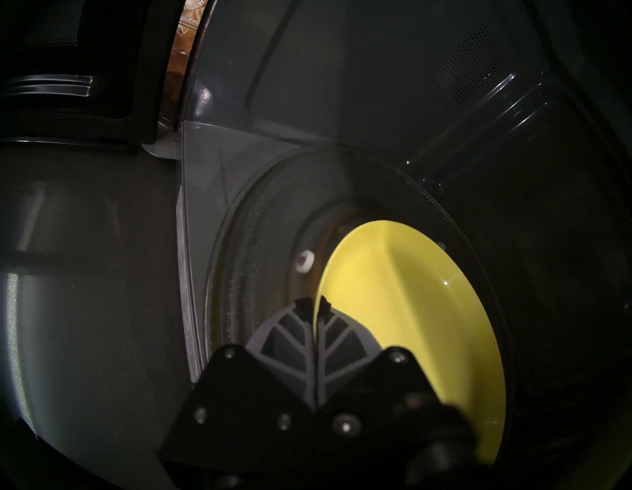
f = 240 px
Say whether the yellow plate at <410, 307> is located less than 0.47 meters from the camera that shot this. Yes
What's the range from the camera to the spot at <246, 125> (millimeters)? 189 millimeters
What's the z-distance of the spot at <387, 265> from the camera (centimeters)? 19 centimeters
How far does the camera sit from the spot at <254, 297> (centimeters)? 13 centimeters
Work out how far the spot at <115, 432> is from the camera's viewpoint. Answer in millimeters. 98 millimeters
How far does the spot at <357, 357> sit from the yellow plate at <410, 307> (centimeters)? 13 centimeters
